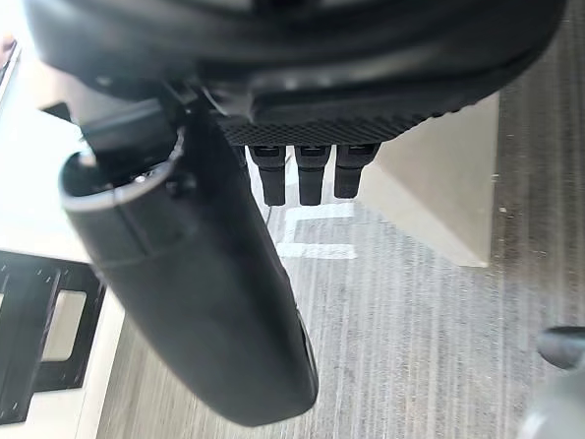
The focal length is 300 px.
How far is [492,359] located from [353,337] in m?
0.28

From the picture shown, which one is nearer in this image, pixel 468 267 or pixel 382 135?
pixel 382 135

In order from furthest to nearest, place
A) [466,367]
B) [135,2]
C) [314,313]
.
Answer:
1. [314,313]
2. [466,367]
3. [135,2]

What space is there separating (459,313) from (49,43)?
68.1cm

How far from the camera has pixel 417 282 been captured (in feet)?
2.12

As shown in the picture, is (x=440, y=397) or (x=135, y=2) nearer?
(x=135, y=2)

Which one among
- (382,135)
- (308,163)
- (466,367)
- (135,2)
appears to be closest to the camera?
(135,2)

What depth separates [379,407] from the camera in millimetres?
632

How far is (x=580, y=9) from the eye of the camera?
22.60 inches

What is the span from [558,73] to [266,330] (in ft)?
2.61

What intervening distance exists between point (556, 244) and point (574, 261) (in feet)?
0.12

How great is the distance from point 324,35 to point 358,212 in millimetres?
767

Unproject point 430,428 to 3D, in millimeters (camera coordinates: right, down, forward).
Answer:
(263, 401, 563)

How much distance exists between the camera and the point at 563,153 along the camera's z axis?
543mm

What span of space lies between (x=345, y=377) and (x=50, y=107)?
2.536 ft

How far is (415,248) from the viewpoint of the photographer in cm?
66.9

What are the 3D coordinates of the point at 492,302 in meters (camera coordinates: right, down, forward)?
(0.370, 0.155, 0.553)

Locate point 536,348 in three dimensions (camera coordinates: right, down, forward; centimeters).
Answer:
(41.0, 21.8, 49.7)

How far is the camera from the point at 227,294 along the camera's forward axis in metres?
0.06

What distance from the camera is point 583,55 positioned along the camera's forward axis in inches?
21.86

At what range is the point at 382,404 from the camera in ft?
2.06

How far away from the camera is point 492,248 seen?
576 mm

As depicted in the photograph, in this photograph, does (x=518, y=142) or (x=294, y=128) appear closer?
(x=294, y=128)
